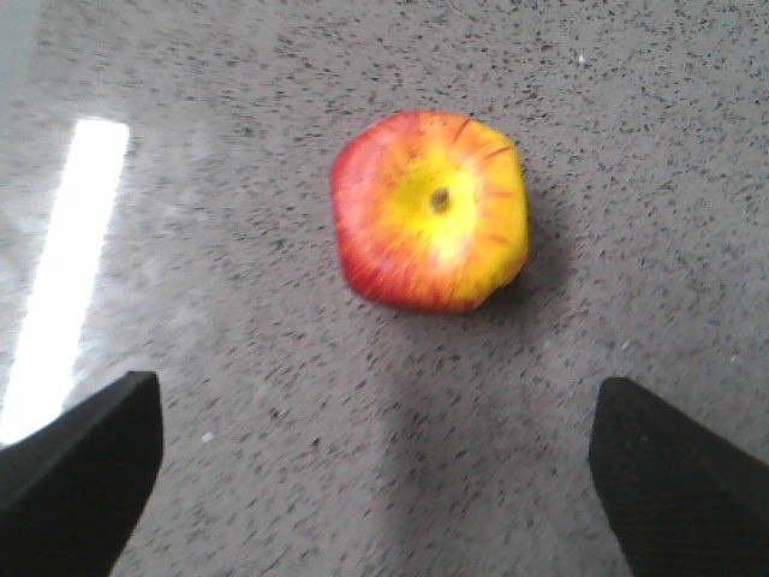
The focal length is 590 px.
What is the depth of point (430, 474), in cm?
23.1
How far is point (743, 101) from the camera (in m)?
0.264
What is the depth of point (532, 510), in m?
0.231
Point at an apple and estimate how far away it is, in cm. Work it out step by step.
Position in the image: (430, 221)
Edge pixels: (418, 109), (442, 311)
Size in pixels = √((442 − 418)² + (311 − 109)²) = 203 px
True size ≈ 6.4 cm
Distance = focal length × true size ÷ size in pixels = 590 × 6.4 ÷ 203 = 18.6 cm
